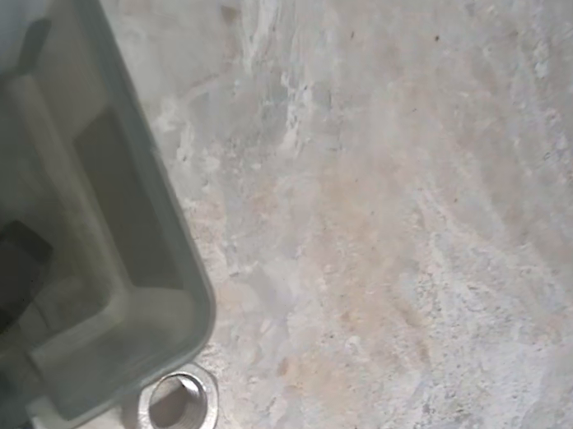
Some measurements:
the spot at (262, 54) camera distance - 0.174 metres
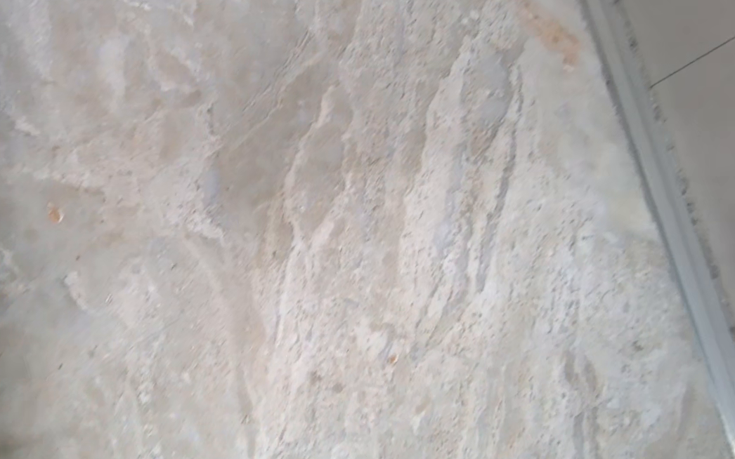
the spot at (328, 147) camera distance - 0.278 metres
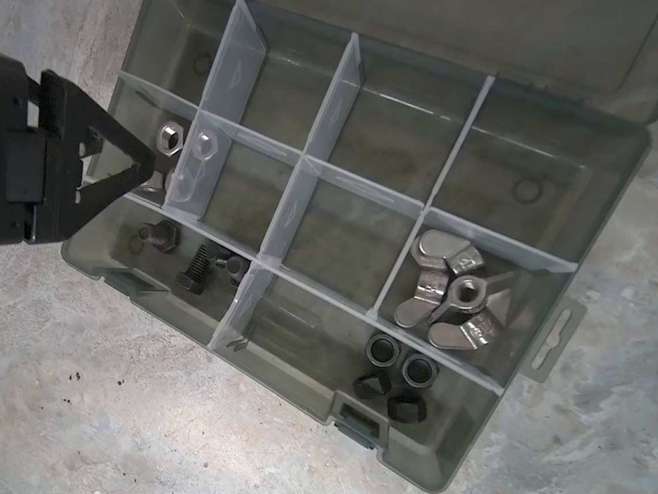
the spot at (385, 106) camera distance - 0.283 metres
